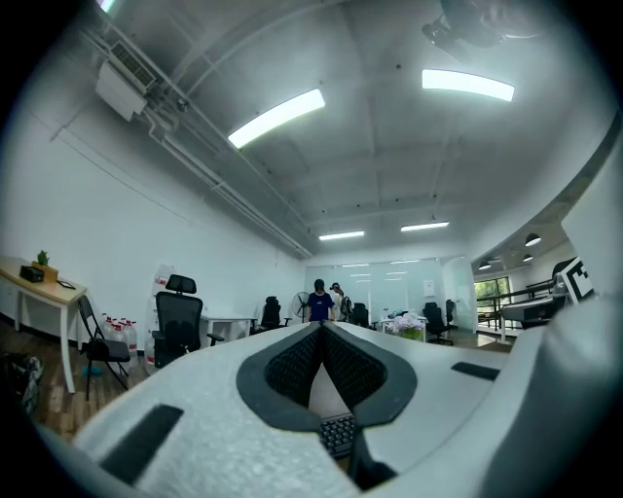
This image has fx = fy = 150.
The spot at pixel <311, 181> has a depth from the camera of 297.6 centimeters.
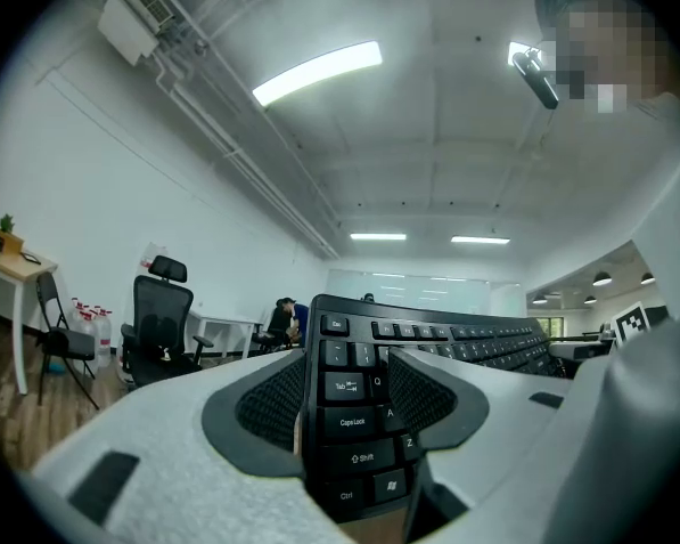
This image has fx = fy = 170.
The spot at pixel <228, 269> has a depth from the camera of 237.4 centimeters.
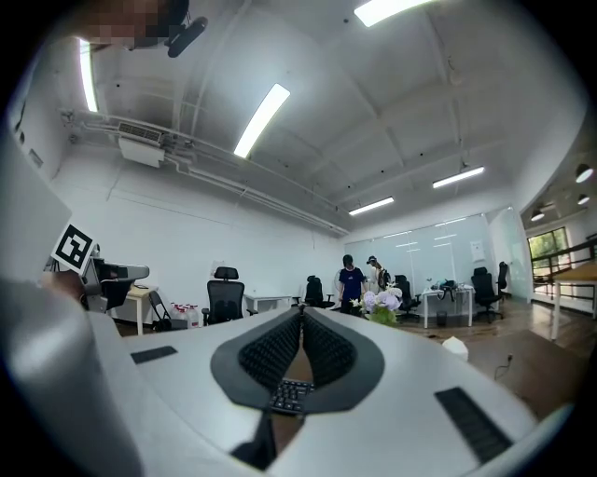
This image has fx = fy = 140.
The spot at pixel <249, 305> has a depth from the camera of 260.4 centimeters.
